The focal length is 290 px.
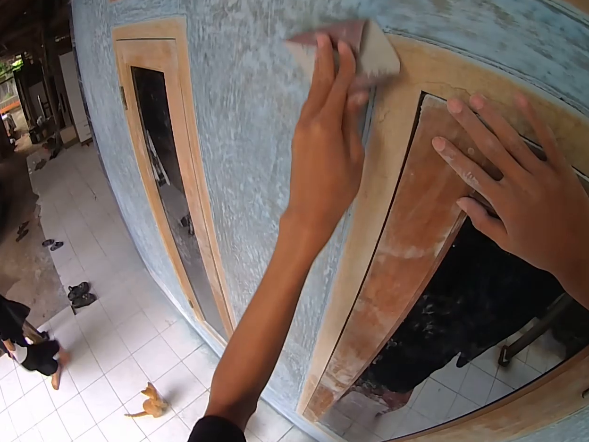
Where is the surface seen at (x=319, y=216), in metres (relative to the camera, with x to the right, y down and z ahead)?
(0.021, -0.004, 0.250)

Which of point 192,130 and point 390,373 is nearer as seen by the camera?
point 192,130

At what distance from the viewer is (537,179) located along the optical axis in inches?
6.08

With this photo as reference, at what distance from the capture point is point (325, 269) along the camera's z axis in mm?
439

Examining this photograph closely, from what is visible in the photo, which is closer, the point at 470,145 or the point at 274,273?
the point at 470,145

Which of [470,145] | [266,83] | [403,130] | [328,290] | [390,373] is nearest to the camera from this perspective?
[470,145]

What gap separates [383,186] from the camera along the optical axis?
0.295m

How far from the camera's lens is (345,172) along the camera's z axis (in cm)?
23.4

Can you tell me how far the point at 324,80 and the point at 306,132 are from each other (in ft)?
0.175

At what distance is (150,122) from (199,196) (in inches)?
10.81

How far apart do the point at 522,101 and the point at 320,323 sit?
0.511 metres

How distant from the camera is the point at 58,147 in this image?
4.412 m

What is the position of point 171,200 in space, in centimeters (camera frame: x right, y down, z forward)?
(-38.7, -6.4, 85.7)

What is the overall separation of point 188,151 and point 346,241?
15.55 inches

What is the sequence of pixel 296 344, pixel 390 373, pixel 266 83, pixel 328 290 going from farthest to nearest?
pixel 390 373, pixel 296 344, pixel 328 290, pixel 266 83

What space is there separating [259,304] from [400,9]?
0.304 m

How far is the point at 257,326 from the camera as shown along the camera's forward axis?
27.8cm

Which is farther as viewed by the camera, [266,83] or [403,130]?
[266,83]

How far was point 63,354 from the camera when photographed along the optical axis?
1.664 meters

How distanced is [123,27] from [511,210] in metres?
0.861

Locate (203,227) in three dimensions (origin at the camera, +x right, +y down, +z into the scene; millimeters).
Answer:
(-240, 18, 739)

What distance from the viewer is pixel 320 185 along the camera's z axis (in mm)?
239

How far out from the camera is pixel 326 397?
816mm
